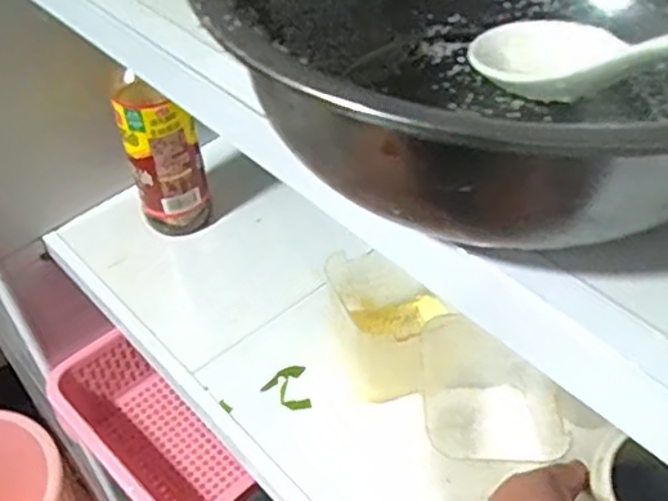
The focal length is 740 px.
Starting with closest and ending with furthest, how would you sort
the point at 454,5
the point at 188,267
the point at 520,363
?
the point at 454,5, the point at 520,363, the point at 188,267

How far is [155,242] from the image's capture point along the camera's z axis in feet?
2.218

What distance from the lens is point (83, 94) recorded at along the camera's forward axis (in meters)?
0.759

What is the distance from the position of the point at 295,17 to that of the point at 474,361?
34.4cm

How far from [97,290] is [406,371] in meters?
0.283

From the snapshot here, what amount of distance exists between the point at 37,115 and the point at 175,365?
346 mm

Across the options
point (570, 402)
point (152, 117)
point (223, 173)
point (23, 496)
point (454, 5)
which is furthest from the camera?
point (23, 496)

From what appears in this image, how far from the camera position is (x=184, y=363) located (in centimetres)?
57.7

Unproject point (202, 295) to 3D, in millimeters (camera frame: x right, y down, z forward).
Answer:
(-112, 39, 628)

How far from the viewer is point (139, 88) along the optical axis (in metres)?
0.606

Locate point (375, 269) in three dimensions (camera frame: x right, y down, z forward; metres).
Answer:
(0.032, 0.015, 0.569)

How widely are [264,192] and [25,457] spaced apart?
88.2cm

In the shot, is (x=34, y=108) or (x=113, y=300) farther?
(x=34, y=108)

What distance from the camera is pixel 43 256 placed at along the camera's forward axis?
2.277 ft

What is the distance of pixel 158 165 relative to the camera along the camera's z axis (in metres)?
0.613

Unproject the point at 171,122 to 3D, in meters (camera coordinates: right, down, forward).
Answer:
(-0.132, -0.103, 0.596)

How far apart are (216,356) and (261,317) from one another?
0.050 metres

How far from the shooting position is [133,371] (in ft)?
2.741

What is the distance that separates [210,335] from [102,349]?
10.42 inches

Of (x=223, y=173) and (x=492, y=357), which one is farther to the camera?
(x=223, y=173)

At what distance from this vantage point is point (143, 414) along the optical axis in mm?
845

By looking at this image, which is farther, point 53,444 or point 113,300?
point 53,444

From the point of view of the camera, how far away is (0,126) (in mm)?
755
